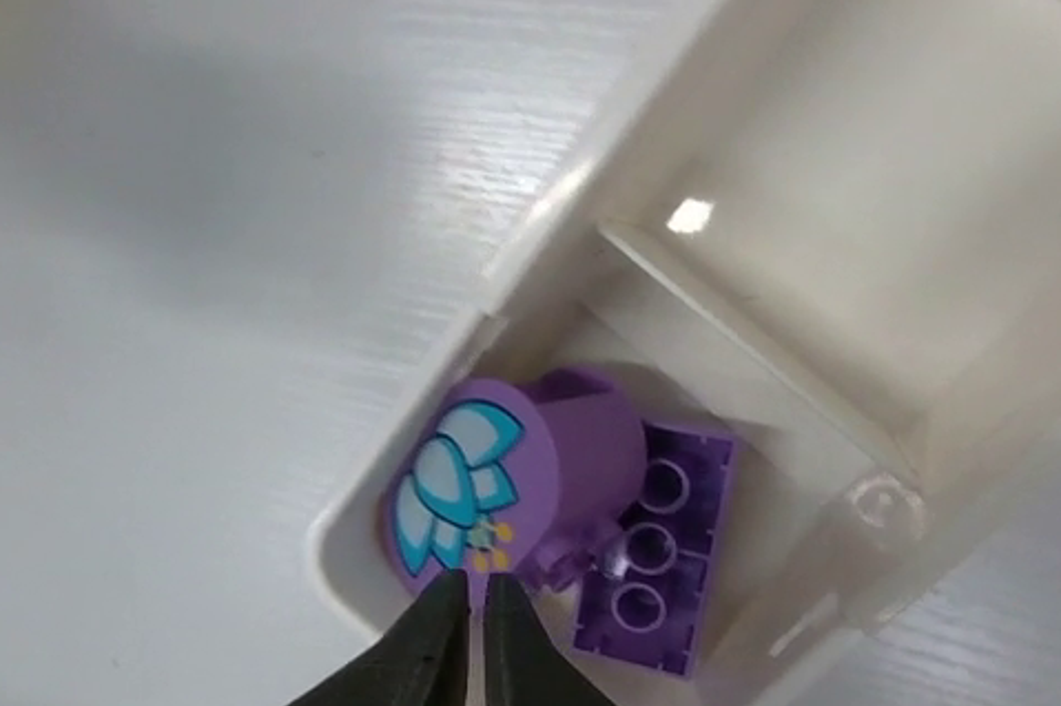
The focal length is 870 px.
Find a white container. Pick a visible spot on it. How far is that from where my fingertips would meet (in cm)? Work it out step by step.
Where the fingertips would meet: pixel (475, 592), depth: about 14.9 cm
White container: pixel (880, 211), depth: about 18.9 cm
Ahead = object depth - fingertip depth = 18.9 - 14.9 = 4.0 cm
Right of the fingertips: about 8.7 cm
Down from the fingertips: about -7.8 cm
Straight-line distance = sqrt(ahead^2 + right^2 + down^2) = sqrt(4.0^2 + 8.7^2 + (-7.8)^2) = 12.4 cm
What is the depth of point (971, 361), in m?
0.191
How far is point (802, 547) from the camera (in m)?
0.210
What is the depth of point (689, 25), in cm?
14.1
